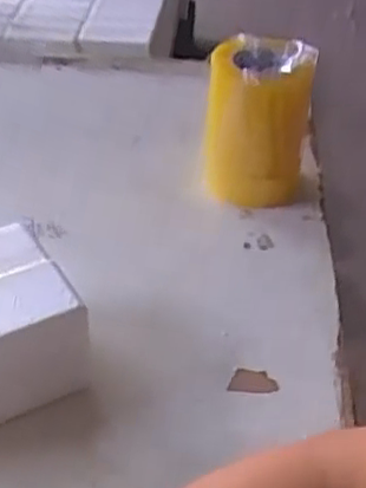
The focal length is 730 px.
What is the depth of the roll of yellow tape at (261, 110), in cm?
101.5
